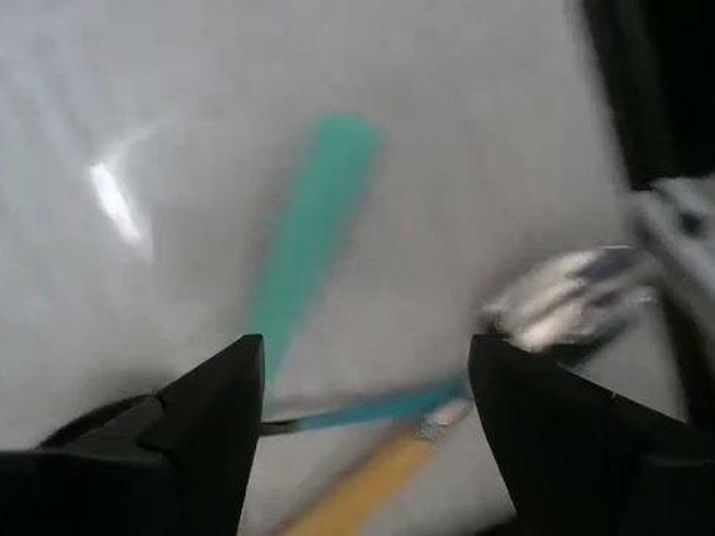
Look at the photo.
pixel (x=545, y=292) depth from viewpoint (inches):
6.7
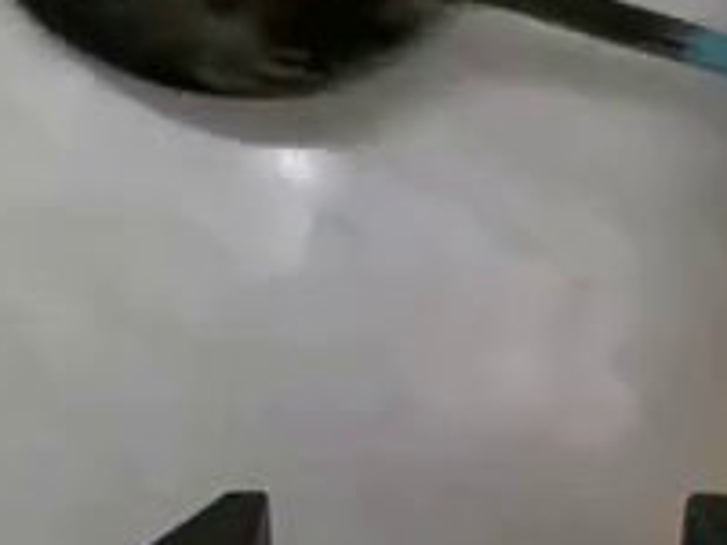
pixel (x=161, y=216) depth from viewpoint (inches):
6.3
